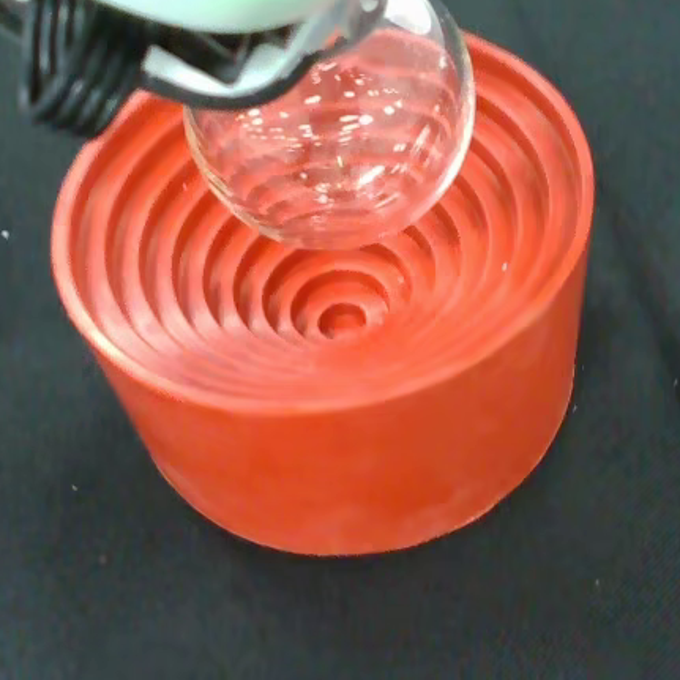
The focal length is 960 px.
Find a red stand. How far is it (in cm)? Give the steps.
Position in the image: (332, 381)
Edge pixels: (95, 354), (587, 264)
Span in the image = √((587 - 95)² + (354 - 264)²) = 500 px
Real span ≈ 8.0 cm
Distance = focal length · real span / span in the image = 960 · 8.0 / 500 = 15.4 cm
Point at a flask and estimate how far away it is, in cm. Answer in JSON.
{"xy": [332, 136], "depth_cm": 15.0}
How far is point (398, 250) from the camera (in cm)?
18.8
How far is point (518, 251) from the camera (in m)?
0.165
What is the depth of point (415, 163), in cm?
15.2
